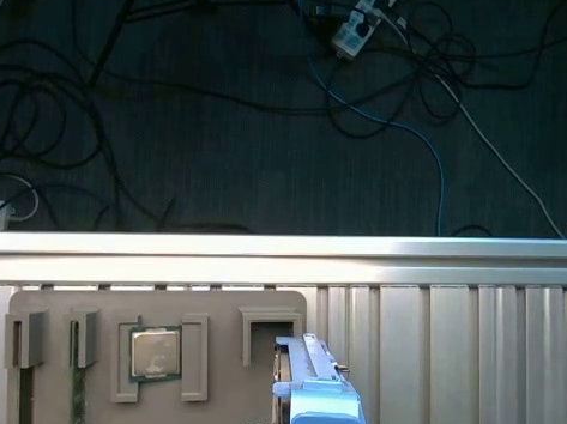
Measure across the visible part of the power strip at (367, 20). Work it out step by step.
Actual span ≈ 7.3 cm
Opposite edges: (353, 10), (377, 27)
Span in the image = √((377 − 353)² + (27 − 10)²) = 29 px
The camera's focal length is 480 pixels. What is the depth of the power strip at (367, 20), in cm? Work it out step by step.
Depth = focal length × actual span ÷ span in the image = 480 × 7.3 ÷ 29 = 120.8 cm
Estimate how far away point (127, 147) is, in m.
1.17
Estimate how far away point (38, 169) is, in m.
1.15
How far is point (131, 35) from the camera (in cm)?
117.6
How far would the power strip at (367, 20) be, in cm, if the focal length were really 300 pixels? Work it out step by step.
Depth = focal length × actual span ÷ span in the image = 300 × 7.3 ÷ 29 = 75.5 cm
